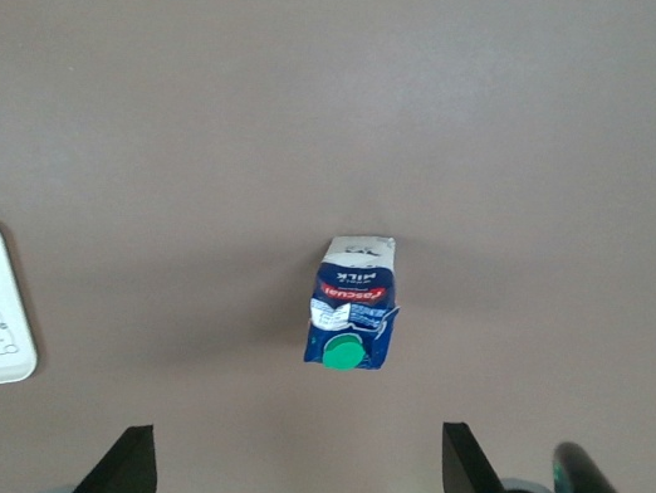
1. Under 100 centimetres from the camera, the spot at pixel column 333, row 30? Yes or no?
yes
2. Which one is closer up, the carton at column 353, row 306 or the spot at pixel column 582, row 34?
carton at column 353, row 306
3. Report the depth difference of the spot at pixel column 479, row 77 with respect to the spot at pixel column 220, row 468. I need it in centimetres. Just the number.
-11.8
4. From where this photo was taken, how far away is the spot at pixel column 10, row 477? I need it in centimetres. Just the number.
68.4
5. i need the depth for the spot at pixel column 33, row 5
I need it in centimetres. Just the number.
56.1
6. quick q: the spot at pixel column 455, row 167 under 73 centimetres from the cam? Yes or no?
yes
